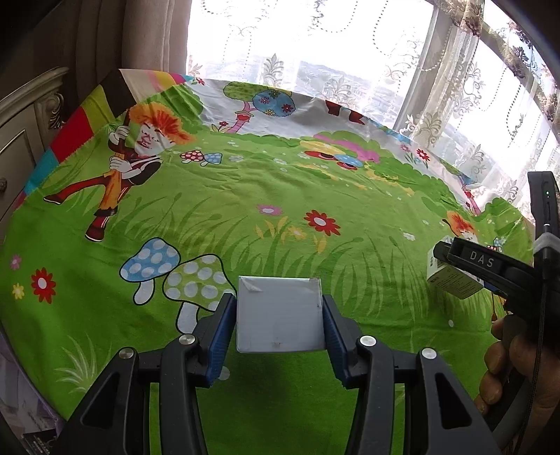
- Is the spot at (298, 386) or is the spot at (267, 222) the farther one from the camera?
A. the spot at (298, 386)
B. the spot at (267, 222)
- B
- If you measured straight from the spot at (267, 222) to the spot at (200, 402) with a ruler, what would you get?
A. 6.7 in
B. 12.8 in
- A
- Does the camera see the spot at (346, 84) from a shorter distance than the spot at (163, 94)?
A. No
B. Yes
- A
- For the spot at (200, 402) and the spot at (284, 200), which is farther from the camera?
A. the spot at (200, 402)
B. the spot at (284, 200)
- B
- Report the depth value at the spot at (164, 350).
A. 4.8 in
B. 1.4 in
C. 8.8 in
D. 2.6 in
- D
